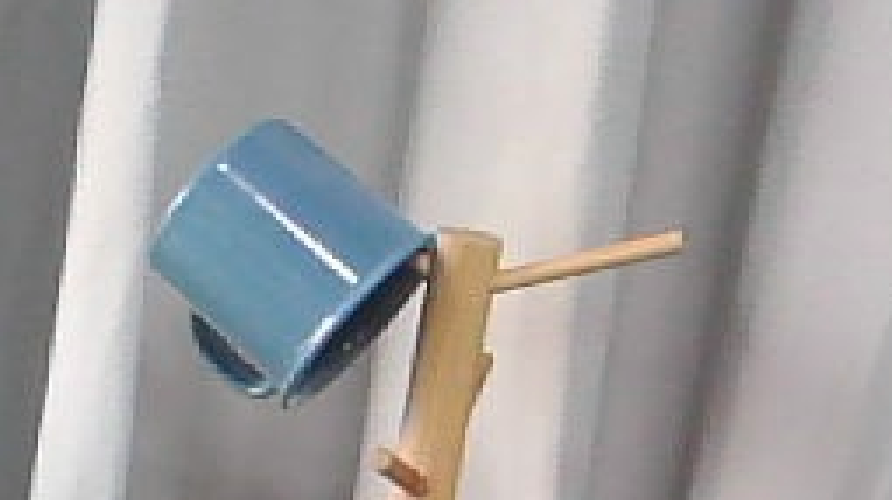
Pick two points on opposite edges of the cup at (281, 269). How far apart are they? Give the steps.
Real span ≈ 7.6 cm
Endpoints: (183, 190), (368, 339)
Span in pixels = √((368 − 183)² + (339 − 190)²) = 238 px
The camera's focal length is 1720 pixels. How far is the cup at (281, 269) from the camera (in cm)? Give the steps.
Depth = focal length × real span ÷ span in pixels = 1720 × 7.6 ÷ 238 = 54.9 cm
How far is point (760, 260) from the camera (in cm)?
65.7
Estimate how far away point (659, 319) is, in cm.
68.2
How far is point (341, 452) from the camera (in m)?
0.721
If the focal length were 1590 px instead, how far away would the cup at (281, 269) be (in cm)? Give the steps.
Depth = focal length × real span ÷ span in pixels = 1590 × 7.6 ÷ 238 = 50.8 cm
